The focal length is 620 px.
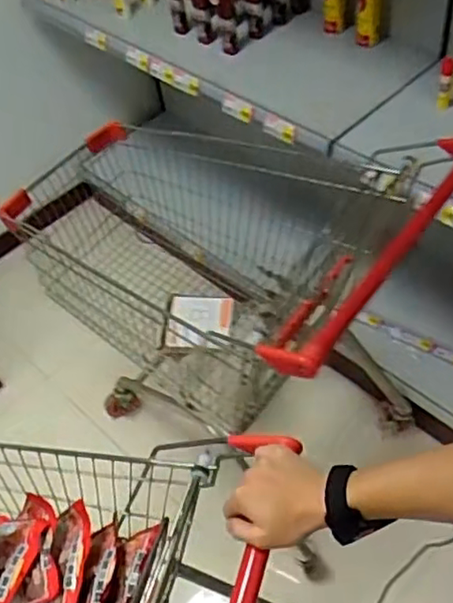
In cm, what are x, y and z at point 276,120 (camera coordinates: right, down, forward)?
(10.8, -38.4, 135.8)

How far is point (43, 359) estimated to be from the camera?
6.383ft

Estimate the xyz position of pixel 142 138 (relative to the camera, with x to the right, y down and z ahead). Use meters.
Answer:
(-0.186, -0.361, 1.430)

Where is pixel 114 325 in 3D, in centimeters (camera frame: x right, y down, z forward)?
(-25.2, 5.6, 142.7)

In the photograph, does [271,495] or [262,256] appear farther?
[262,256]

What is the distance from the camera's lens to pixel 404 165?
3.429 ft

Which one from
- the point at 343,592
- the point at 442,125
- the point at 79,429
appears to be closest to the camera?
the point at 442,125

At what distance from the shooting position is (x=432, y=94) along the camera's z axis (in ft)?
4.303

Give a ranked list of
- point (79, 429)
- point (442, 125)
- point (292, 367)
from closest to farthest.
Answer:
1. point (292, 367)
2. point (442, 125)
3. point (79, 429)

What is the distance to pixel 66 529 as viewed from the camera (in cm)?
104.1

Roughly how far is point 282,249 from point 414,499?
3.143ft

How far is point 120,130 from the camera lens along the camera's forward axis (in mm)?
1435

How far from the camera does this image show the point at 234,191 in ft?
4.557

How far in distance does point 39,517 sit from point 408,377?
986 mm

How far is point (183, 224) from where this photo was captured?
1.639m

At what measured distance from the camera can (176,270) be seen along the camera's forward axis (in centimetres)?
155.0

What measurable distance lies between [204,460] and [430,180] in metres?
0.678

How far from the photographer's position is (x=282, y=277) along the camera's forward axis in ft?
4.909

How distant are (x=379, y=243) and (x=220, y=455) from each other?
596 millimetres

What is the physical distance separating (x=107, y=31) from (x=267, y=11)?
463 millimetres

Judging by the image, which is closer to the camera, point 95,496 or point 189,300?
point 95,496

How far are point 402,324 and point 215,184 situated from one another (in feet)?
1.995

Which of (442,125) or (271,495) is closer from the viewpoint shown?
(271,495)
